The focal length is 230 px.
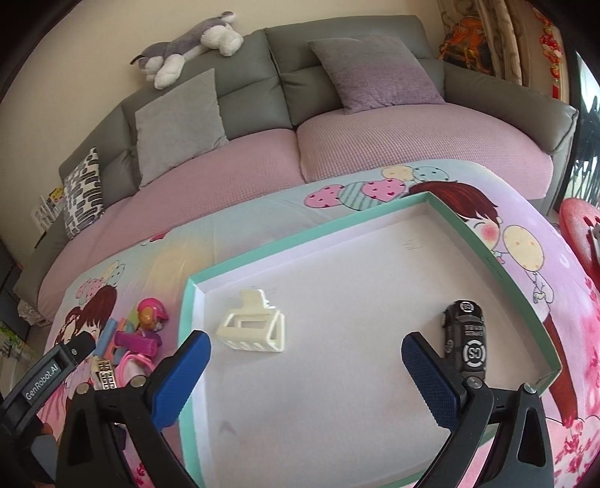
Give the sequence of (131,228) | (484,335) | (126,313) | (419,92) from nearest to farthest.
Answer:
(484,335)
(126,313)
(131,228)
(419,92)

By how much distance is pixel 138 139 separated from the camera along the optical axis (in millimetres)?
653

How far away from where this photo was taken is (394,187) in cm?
29.0

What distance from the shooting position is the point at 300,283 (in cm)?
22.7

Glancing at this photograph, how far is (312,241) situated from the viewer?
24.0 cm

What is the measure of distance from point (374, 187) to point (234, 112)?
2.394 ft

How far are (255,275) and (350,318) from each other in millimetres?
116

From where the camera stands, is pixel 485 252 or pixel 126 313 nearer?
pixel 485 252

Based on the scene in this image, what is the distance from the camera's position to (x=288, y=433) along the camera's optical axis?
0.458ft

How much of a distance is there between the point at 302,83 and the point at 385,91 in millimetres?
322

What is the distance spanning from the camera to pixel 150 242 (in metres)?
0.389

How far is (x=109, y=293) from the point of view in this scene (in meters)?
0.314

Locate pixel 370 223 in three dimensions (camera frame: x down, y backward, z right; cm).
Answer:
(-4.5, -23.8, 7.1)

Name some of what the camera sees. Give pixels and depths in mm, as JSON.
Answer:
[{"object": "teal-rimmed tray", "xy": [300, 240], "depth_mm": 236}, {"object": "black toy car", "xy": [465, 341], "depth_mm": 122}]

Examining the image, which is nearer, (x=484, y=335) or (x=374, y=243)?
(x=484, y=335)

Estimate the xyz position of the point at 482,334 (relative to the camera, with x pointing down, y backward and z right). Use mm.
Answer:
(48, -120, 123)

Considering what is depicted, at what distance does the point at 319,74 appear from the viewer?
0.657 metres

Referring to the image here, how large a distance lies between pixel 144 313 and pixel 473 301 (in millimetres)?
330
